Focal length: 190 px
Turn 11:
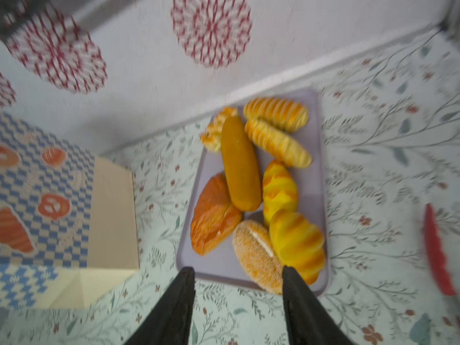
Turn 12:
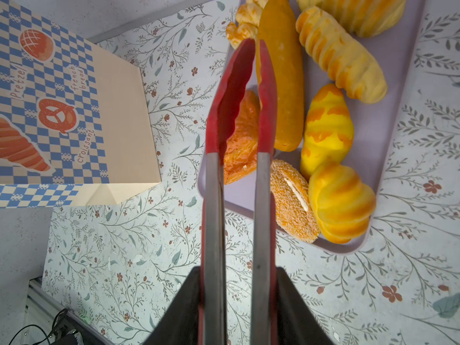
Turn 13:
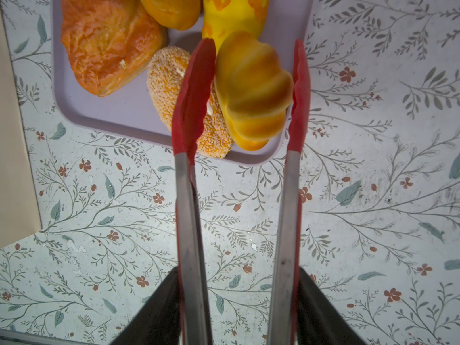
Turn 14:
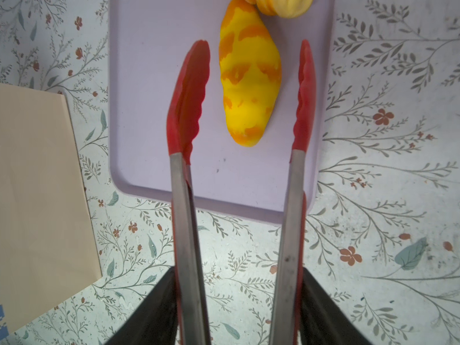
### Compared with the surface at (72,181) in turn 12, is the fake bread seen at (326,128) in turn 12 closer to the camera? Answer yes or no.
yes

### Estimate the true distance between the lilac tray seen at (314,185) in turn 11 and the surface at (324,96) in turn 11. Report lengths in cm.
19.8 cm

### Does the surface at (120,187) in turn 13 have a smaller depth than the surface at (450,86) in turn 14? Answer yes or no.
no

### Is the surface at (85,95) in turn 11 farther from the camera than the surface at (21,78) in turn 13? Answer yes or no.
yes

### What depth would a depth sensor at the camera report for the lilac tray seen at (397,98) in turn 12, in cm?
23.0 cm

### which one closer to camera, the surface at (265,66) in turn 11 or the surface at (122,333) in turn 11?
the surface at (122,333) in turn 11

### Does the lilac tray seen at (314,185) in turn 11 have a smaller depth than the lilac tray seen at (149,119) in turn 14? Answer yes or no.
no

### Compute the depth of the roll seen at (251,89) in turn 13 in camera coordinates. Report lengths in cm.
14.3 cm

